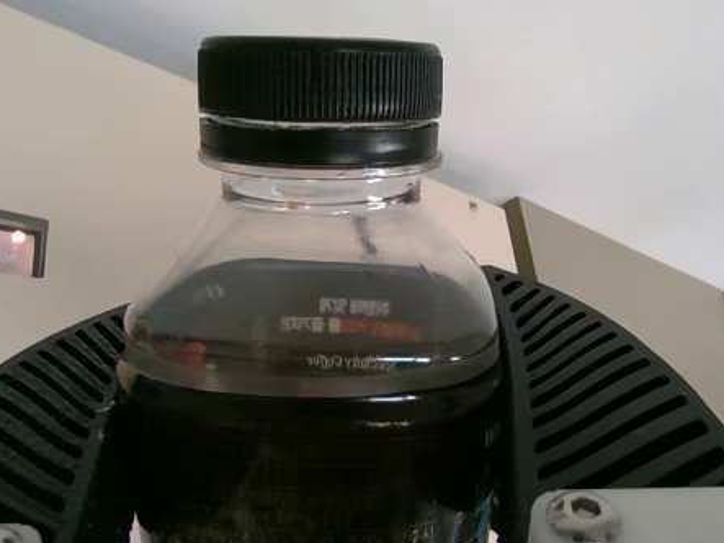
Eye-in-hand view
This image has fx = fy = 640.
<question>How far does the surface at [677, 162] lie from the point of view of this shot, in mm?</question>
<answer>Around 991 mm.</answer>
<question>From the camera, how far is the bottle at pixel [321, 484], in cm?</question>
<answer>Close to 9 cm.</answer>
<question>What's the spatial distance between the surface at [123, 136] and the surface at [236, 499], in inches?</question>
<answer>The distance is about 23 in.</answer>
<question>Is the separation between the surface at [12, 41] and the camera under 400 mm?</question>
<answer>No.</answer>
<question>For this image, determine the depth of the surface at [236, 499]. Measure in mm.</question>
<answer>Estimated at 87 mm.</answer>
